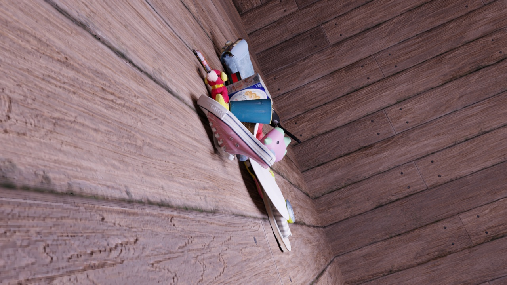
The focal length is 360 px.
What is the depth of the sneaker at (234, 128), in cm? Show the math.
Edges: (197, 100), (266, 168)
Actual size parallel to the image plane: about 23.6 cm
Apparent size = sqrt((266 - 197)^2 + (168 - 100)^2) = 97 px
Distance from the camera = focal length * actual size / apparent size = 360 * 23.6 / 97 = 87.6 cm
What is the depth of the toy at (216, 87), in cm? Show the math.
Edges: (219, 70), (222, 105)
Actual size parallel to the image plane: about 10.2 cm
Apparent size = sqrt((222 - 219)^2 + (105 - 70)^2) = 35 px
Distance from the camera = focal length * actual size / apparent size = 360 * 10.2 / 35 = 104.9 cm
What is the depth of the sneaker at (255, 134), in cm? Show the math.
Edges: (261, 124), (241, 161)
Actual size parallel to the image plane: about 12.8 cm
Apparent size = sqrt((261 - 241)^2 + (161 - 124)^2) = 42 px
Distance from the camera = focal length * actual size / apparent size = 360 * 12.8 / 42 = 109.7 cm
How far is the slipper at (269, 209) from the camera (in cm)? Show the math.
Edges: (256, 177), (282, 251)
Actual size parallel to the image plane: about 25.3 cm
Apparent size = sqrt((282 - 256)^2 + (251 - 177)^2) = 78 px
Distance from the camera = focal length * actual size / apparent size = 360 * 25.3 / 78 = 116.8 cm
